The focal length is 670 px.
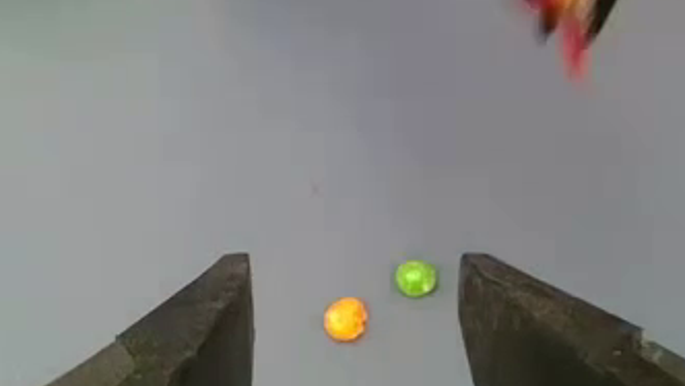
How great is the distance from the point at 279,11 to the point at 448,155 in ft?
0.445

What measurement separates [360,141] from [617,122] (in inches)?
4.36

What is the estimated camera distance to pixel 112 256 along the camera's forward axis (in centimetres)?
28.7

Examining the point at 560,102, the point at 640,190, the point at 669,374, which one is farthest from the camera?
the point at 560,102

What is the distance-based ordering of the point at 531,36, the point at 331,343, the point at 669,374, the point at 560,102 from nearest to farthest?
1. the point at 669,374
2. the point at 331,343
3. the point at 560,102
4. the point at 531,36

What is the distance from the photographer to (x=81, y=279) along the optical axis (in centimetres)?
28.2

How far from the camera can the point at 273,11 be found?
365mm

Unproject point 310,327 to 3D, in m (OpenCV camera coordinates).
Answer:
(-0.013, 0.051, 0.258)

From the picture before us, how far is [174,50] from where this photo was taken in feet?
1.176

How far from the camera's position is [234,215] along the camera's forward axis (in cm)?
29.1

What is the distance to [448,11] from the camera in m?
0.346

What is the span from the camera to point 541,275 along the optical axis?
258 mm

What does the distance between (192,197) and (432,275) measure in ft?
0.374

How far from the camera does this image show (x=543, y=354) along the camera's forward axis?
78mm

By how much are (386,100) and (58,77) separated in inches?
7.24

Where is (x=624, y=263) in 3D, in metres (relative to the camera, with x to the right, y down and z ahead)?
(0.104, 0.026, 0.257)

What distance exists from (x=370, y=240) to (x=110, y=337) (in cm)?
11.3

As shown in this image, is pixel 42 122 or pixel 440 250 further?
pixel 42 122

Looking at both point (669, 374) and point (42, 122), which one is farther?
point (42, 122)

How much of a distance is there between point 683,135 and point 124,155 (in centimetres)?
25.0

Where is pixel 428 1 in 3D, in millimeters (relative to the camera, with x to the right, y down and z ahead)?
(44, -101, 353)

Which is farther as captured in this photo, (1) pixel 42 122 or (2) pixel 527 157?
(1) pixel 42 122

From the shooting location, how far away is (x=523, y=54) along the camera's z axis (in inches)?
12.70
